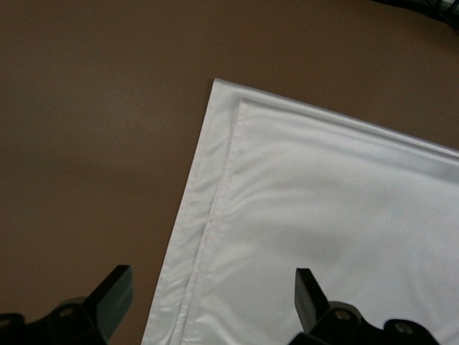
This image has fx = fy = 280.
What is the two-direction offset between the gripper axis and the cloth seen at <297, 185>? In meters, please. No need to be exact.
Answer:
right by 0.10, then up by 0.03
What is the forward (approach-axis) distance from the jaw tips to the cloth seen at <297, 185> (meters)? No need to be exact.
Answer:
0.22
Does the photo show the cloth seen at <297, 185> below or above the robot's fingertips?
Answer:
above
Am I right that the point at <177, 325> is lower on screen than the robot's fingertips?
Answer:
yes
